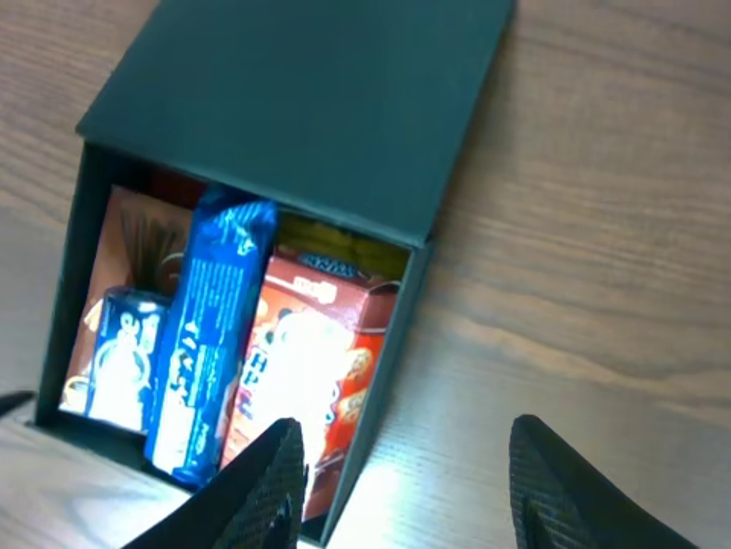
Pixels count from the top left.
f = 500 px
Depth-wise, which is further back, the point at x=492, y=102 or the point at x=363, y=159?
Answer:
Probably the point at x=492, y=102.
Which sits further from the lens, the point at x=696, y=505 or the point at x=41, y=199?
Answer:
The point at x=41, y=199, by depth.
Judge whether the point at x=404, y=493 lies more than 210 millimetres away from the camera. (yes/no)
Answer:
yes
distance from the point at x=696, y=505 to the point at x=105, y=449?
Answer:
About 374 millimetres.
